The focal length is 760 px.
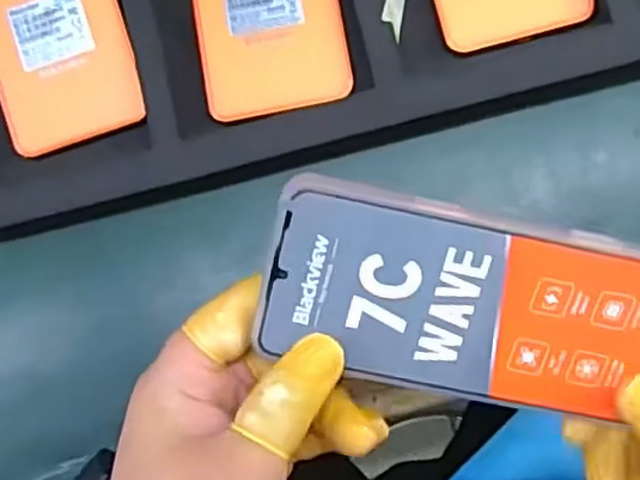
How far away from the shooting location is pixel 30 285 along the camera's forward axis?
0.405m

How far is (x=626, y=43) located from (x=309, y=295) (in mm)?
200

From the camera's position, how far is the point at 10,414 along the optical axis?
40.4cm

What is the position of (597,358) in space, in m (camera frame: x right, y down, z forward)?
(0.109, 0.046, 0.300)

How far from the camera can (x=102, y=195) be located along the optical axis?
1.242 feet

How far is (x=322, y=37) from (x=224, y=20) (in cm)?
5.3

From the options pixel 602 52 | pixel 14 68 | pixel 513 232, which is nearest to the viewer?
pixel 513 232

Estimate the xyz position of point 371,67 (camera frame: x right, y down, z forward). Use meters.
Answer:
(0.026, -0.086, 0.373)

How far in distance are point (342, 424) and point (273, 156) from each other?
13.6 cm

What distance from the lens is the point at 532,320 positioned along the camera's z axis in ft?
0.962

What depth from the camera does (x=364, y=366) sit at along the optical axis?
0.302 m

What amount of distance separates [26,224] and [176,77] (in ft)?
0.347

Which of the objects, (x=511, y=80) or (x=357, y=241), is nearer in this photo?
(x=357, y=241)

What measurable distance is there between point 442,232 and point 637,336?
8.8cm

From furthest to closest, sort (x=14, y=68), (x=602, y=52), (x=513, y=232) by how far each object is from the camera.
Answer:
(x=14, y=68)
(x=602, y=52)
(x=513, y=232)

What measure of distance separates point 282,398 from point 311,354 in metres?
0.020

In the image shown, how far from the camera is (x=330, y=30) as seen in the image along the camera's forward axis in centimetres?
38.7

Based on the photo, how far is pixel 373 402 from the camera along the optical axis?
1.261 ft

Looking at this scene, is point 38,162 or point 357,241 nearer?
point 357,241

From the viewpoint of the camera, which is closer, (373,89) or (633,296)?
(633,296)

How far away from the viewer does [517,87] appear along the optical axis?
0.369 m

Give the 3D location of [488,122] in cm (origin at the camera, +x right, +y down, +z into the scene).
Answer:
(8.4, -5.8, 37.2)

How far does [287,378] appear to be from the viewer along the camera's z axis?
0.939 ft
